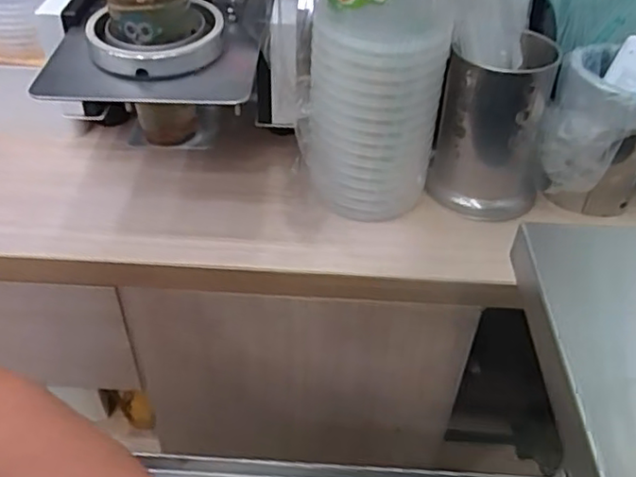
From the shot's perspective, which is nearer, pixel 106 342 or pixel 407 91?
pixel 407 91

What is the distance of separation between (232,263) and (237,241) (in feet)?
0.098

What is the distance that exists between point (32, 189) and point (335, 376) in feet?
1.246

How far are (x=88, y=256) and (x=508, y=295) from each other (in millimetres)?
392

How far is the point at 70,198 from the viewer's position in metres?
0.644

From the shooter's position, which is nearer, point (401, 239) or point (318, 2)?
point (318, 2)

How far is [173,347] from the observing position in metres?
0.661

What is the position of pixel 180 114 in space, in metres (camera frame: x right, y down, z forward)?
(-0.137, -0.124, 0.615)

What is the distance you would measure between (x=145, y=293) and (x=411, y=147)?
0.961 ft

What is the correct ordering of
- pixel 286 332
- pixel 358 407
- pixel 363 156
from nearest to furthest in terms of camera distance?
pixel 363 156, pixel 286 332, pixel 358 407

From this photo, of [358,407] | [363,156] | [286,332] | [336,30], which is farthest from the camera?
[358,407]

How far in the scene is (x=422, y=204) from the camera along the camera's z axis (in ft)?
2.177

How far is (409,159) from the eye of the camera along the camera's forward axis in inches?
23.69

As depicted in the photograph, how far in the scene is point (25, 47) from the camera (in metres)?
0.645

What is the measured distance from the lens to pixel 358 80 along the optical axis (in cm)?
54.6

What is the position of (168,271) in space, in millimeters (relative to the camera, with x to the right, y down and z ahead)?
(-140, 30, 587)

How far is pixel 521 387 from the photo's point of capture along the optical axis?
38.92 inches

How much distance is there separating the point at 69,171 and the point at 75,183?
0.074ft

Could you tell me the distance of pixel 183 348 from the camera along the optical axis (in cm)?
66.2

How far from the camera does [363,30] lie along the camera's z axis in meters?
0.515

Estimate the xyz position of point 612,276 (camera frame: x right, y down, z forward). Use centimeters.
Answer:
(15.3, 1.9, 32.8)

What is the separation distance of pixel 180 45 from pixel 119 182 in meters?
0.203

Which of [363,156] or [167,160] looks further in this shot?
[167,160]
